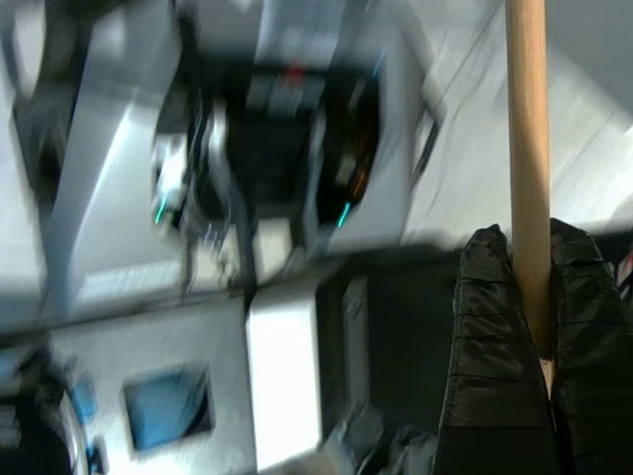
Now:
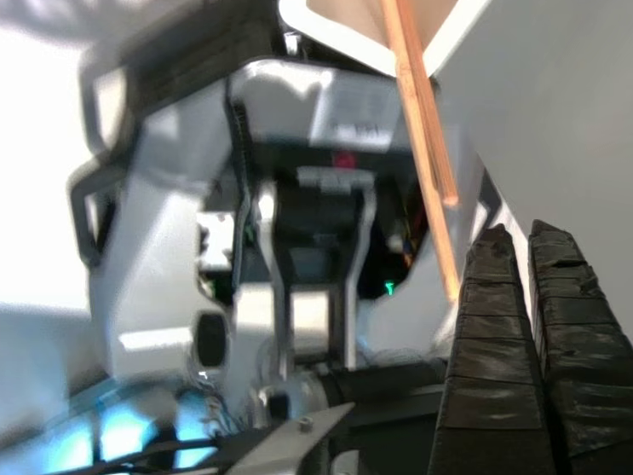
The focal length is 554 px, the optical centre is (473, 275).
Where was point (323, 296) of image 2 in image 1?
[283, 221]
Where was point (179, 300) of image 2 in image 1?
[136, 237]
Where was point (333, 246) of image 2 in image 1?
[283, 173]
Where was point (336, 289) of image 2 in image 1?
[294, 213]
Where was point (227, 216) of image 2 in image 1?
[180, 139]
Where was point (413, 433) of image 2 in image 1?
[407, 267]
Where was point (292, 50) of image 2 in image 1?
out of view
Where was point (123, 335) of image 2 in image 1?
[80, 277]
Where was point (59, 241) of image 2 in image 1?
out of view
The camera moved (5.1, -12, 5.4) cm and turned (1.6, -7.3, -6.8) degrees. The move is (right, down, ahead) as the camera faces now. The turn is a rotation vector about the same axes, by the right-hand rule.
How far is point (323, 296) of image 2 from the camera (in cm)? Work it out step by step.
Same point in image 1: (283, 221)
Lens distortion: small
With the camera's turn undone = (283, 221) rotated by (-1.6, 7.3, 6.8) degrees = (366, 221)
Disparity in y = 221 − 296 = -75 px
Pixels from centre = 221 − 275 = -54 px
Depth = (focal length × move down − pixels from centre × move ahead) / disparity = (554 × (-12) − (-54) × 5.4) / (-75) = (-6648 − (-291.6)) / (-75) = -6356.4 / (-75) = 84.8 cm
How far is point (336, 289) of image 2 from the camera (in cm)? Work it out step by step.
Same point in image 1: (294, 213)
Lens distortion: small
With the camera's turn undone = (294, 213) rotated by (-1.6, 7.3, 6.8) degrees = (377, 214)
Disparity in y = 214 − 289 = -75 px
Pixels from centre = 214 − 275 = -61 px
Depth = (focal length × move down − pixels from centre × move ahead) / disparity = (554 × (-12) − (-61) × 5.4) / (-75) = (-6648 − (-329.4)) / (-75) = -6318.6 / (-75) = 84.2 cm
